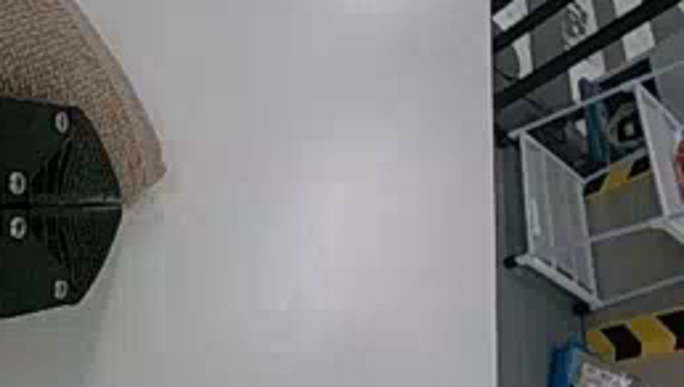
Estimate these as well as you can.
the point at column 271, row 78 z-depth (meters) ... 0.29
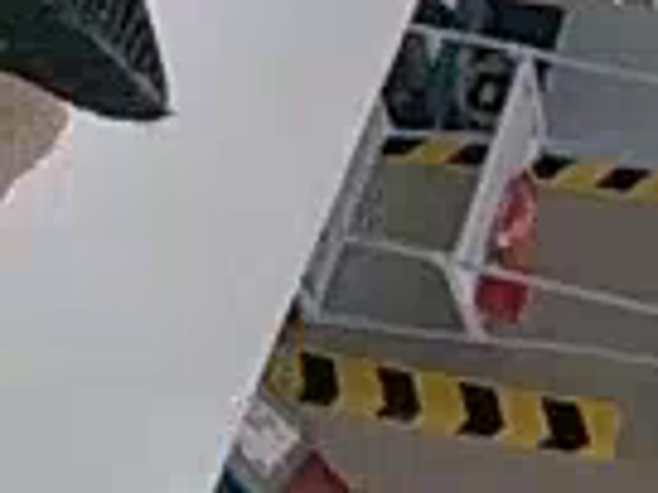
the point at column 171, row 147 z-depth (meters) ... 0.49
